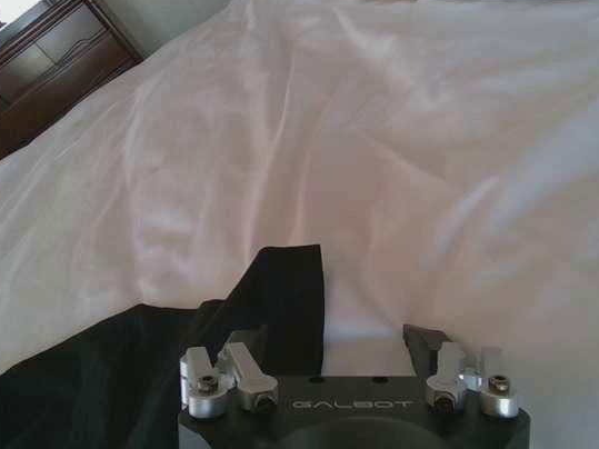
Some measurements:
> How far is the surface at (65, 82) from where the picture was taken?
Its depth is about 2580mm.
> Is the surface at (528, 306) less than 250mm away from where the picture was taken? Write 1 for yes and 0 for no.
1
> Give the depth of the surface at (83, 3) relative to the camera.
I'd estimate 2437mm.
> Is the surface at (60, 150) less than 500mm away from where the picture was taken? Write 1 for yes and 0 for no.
0
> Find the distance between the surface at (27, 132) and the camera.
I'd say 2635mm.
